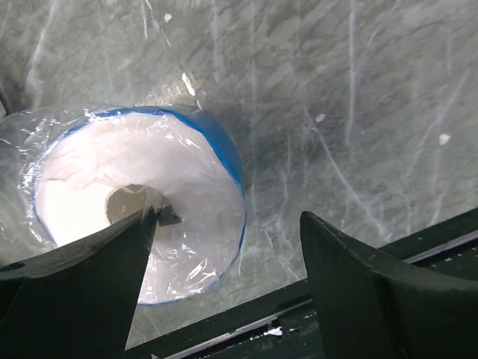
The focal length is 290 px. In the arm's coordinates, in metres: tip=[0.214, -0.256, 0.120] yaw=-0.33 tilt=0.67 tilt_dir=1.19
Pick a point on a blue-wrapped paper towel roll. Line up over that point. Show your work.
Blue-wrapped paper towel roll: at (107, 164)
Spot straight below the gripper: (226, 214)
Gap right in the picture ≈ -0.059 m
Gap up in the picture ≈ 0.026 m
Picture right, in the arm's axes = (cos(yaw), sin(yaw)) = (cos(-0.33), sin(-0.33)) = (0.946, -0.324)
Picture up, in the arm's axes = (-sin(yaw), cos(yaw)) = (0.324, 0.946)
Move = gap right × picture right + gap up × picture up = -0.059 × (0.946, -0.324) + 0.026 × (0.324, 0.946) = (-0.047, 0.044) m
Target = tip + move = (0.214, -0.256) + (-0.047, 0.044) = (0.167, -0.212) m
Length of the move = √((-0.047)² + 0.044²) = 0.064 m
Already lined up (within 0.02 m)? 0.064 ≥ 0.02, so no
